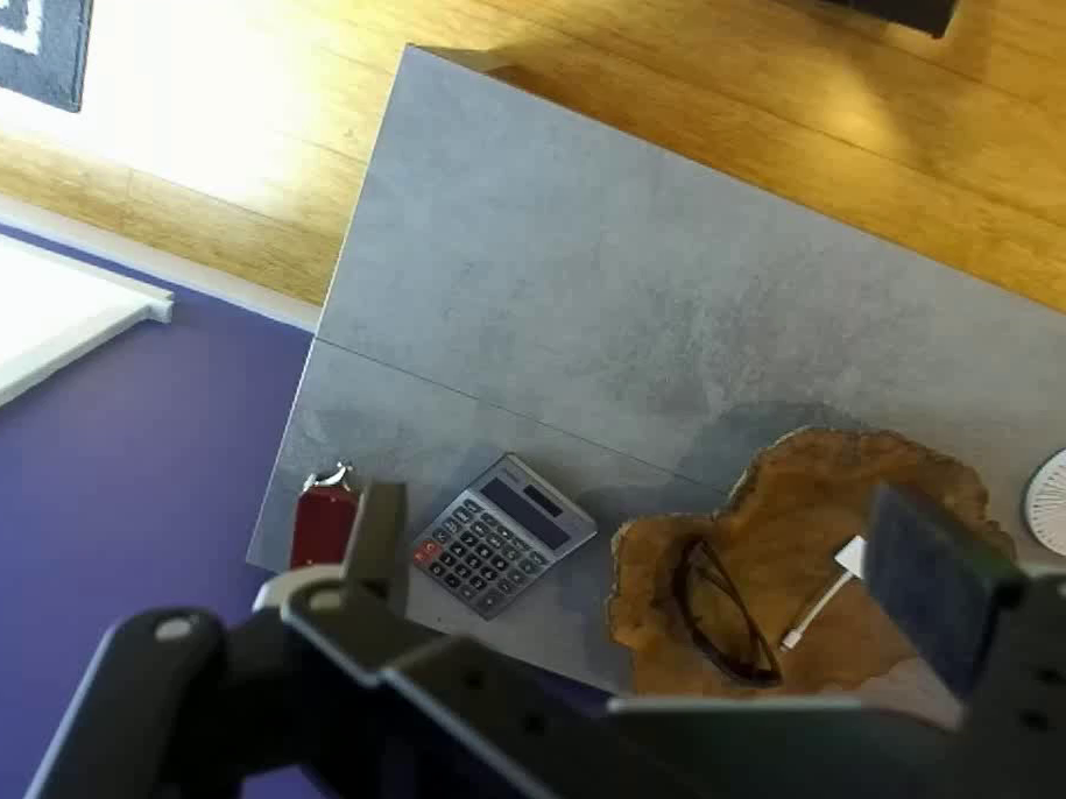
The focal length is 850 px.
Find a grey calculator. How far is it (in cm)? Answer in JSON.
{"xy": [513, 525], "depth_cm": 69.3}
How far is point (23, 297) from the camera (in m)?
1.165
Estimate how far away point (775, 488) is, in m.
0.640
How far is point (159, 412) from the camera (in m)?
1.027
